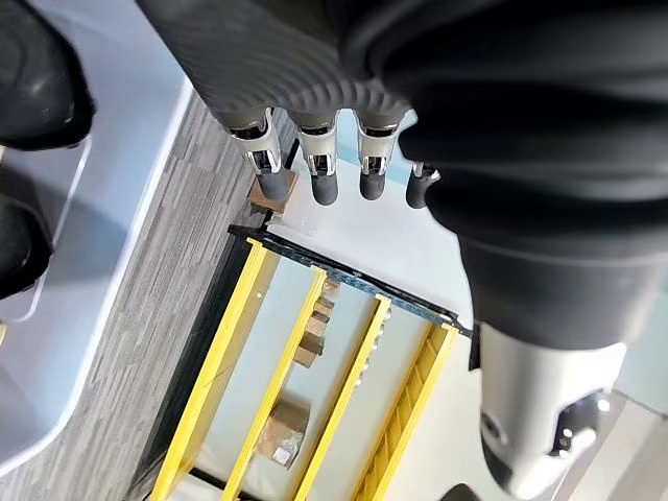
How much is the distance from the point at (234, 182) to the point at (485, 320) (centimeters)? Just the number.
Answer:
115.5
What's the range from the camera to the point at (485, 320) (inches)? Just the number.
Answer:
2.8
